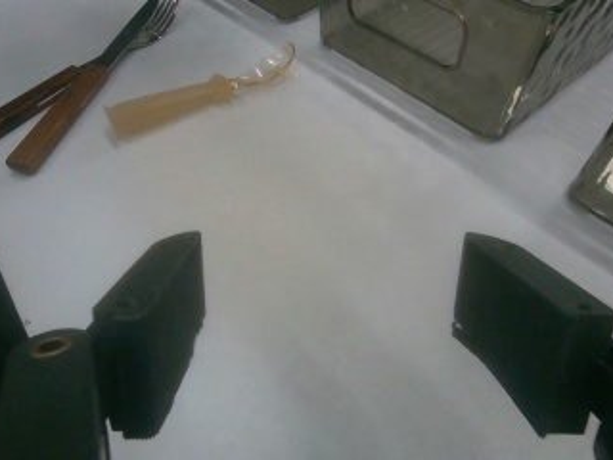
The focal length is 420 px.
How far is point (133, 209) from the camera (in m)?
0.23
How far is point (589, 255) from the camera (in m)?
0.19
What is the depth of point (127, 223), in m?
0.22
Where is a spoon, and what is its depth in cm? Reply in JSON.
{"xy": [138, 114], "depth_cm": 25.6}
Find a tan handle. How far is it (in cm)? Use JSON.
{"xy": [29, 156], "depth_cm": 24.6}
